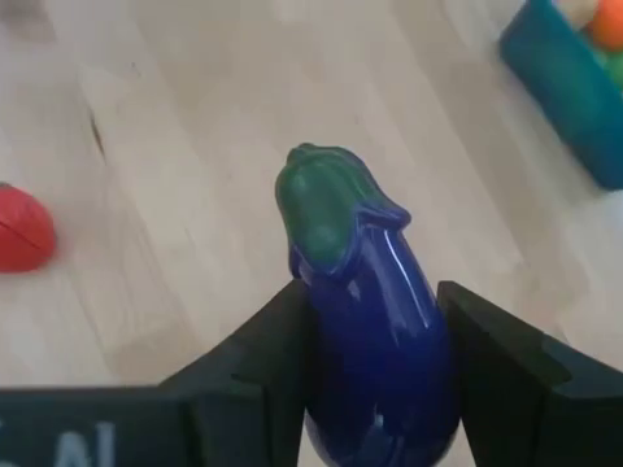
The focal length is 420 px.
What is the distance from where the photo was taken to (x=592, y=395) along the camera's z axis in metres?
0.05

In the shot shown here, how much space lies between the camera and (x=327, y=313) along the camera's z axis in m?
0.09

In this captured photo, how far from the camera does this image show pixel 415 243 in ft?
0.97

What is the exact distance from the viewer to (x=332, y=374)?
84 mm

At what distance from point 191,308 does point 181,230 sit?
47 mm

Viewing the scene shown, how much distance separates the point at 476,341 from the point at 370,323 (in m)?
0.02

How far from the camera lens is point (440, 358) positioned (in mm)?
81

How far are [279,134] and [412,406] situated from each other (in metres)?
0.24

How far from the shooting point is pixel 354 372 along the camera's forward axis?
82 millimetres

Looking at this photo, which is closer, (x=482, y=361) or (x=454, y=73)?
(x=482, y=361)

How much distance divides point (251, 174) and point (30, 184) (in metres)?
0.12

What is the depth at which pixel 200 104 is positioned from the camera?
11.10 inches

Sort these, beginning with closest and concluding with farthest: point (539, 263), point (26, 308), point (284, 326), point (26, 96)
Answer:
point (284, 326)
point (26, 308)
point (26, 96)
point (539, 263)

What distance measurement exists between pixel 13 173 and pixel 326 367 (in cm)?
24.4

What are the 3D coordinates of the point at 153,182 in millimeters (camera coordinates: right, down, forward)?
(-96, -31, 265)

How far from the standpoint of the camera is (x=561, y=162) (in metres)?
0.34

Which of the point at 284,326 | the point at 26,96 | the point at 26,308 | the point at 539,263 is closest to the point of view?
the point at 284,326

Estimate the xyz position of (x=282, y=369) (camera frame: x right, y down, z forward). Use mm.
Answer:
(-4, 20, 64)

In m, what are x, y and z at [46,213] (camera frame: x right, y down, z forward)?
(-0.137, -0.010, 0.229)

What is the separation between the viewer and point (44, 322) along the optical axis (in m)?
0.24

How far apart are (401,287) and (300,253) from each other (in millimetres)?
22

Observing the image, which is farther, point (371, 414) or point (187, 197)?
point (187, 197)

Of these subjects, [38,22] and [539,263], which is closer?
[38,22]
